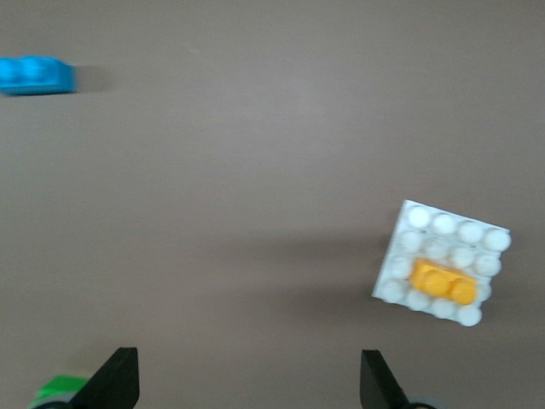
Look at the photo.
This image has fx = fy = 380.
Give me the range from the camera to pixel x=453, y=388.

about 47.9 cm

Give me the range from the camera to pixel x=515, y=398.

about 47.4 cm

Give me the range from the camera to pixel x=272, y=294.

about 48.6 cm

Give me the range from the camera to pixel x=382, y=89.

about 44.5 cm

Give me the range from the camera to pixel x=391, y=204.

about 46.1 cm

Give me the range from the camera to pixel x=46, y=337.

about 52.2 cm

